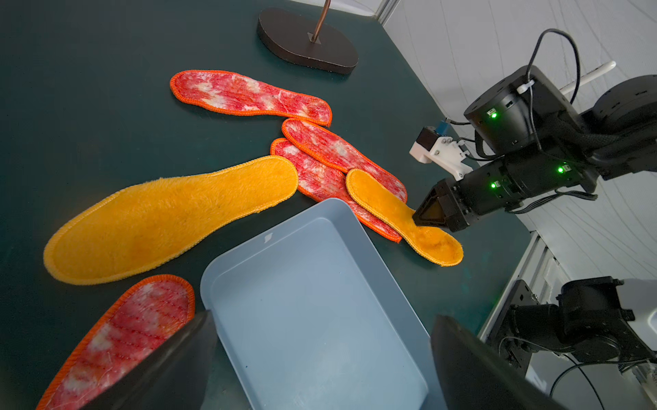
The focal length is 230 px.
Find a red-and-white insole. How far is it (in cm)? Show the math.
Position in the image: (313, 138)
Endpoints: (283, 124), (405, 188)
Apparent size = √((405 - 283)² + (188 - 124)²) = 138 px
Physical size ≈ 23.2 cm
Depth = focal length × physical size / apparent size = 230 × 23.2 / 138 = 38.7 cm
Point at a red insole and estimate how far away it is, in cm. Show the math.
Position in the image: (227, 93)
Endpoints: (170, 85), (329, 106)
Apparent size = √((329 - 170)² + (106 - 85)²) = 160 px
Physical size ≈ 23.7 cm
Depth = focal length × physical size / apparent size = 230 × 23.7 / 160 = 34.1 cm
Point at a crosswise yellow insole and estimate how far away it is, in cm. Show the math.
Position in the image: (138, 229)
Endpoints: (152, 181), (186, 249)
Apparent size = √((186 - 152)² + (249 - 181)²) = 76 px
Physical size ≈ 7.6 cm
Depth = focal length × physical size / apparent size = 230 × 7.6 / 76 = 23.0 cm
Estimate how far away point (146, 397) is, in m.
0.061
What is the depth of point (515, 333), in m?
0.379
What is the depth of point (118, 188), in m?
0.227
